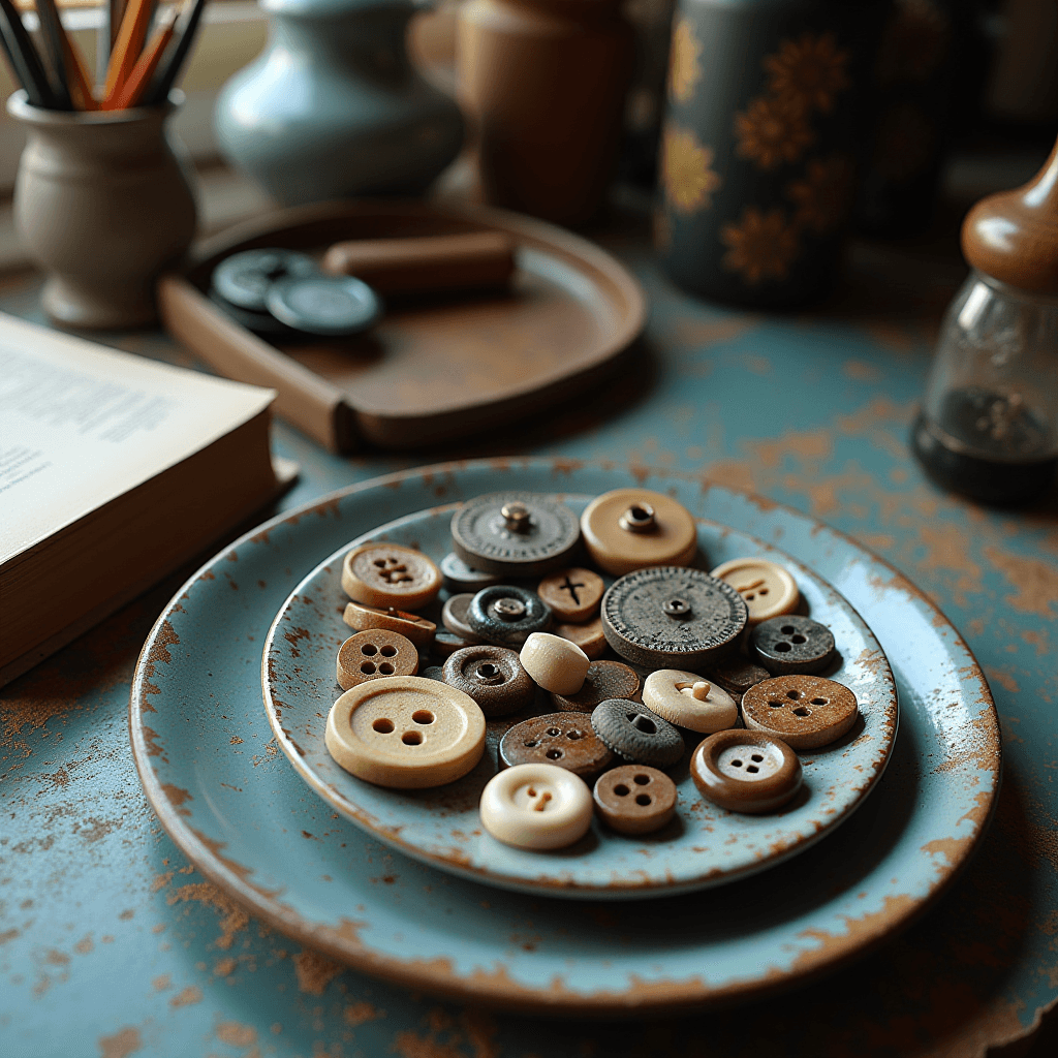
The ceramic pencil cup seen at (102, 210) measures 69 millimeters across.
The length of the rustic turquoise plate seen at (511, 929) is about 207 millimeters.
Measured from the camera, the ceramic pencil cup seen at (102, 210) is 580 millimeters away.
